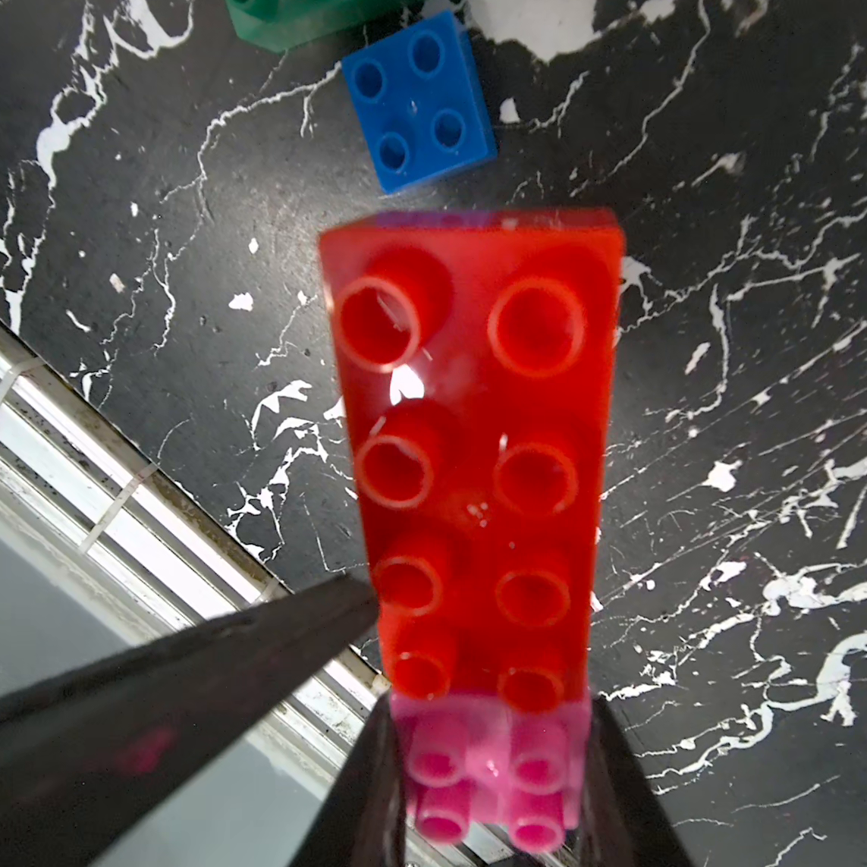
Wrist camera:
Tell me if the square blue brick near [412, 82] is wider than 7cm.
nope
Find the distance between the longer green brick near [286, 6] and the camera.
Looks like 12.8cm.
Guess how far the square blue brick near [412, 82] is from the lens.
Roughly 13.1cm.
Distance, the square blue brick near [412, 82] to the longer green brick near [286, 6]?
That's roughly 3.5cm.
